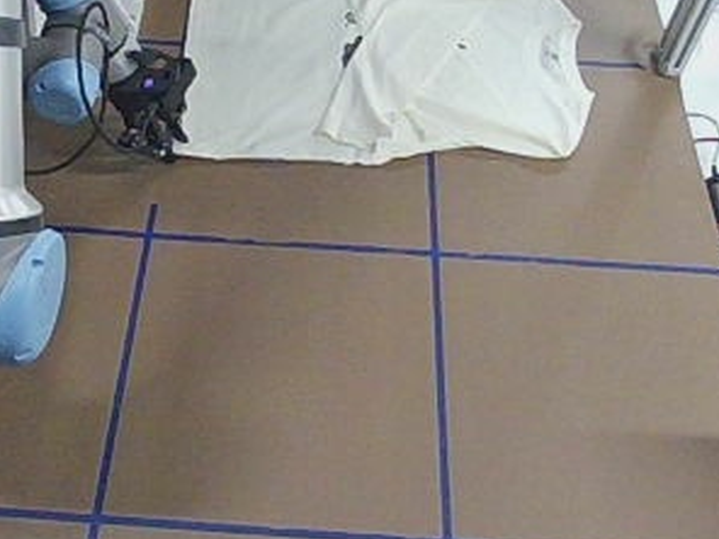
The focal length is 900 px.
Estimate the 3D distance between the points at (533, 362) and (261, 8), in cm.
76.8
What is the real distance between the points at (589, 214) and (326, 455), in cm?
53.5
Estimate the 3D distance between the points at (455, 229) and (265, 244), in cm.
26.7
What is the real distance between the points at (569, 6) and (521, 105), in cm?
27.0
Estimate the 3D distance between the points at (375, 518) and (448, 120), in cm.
63.3
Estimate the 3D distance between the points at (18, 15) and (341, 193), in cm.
66.7
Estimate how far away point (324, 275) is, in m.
1.21
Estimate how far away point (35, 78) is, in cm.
101.8
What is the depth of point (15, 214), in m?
0.71
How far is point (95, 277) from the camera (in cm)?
120.9
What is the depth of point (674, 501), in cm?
103.4
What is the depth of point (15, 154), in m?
0.73
